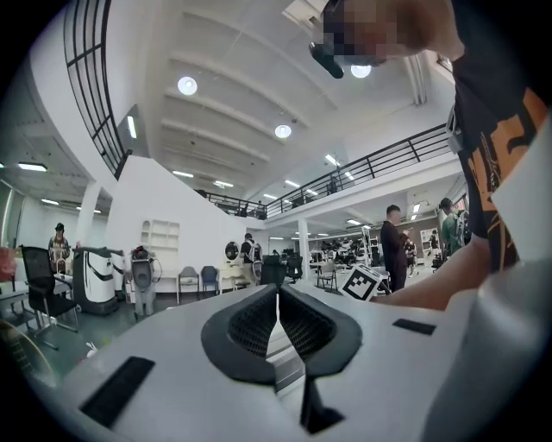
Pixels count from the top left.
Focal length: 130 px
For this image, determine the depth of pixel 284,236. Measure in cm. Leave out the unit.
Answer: 595.2
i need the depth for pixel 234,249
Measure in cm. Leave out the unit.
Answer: 386.1
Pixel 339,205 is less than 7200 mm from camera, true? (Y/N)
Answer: Y.
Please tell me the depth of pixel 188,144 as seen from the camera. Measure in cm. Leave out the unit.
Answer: 440.2
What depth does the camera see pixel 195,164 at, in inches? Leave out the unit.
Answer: 216.7
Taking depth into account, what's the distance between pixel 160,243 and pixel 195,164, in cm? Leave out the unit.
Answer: 460.2
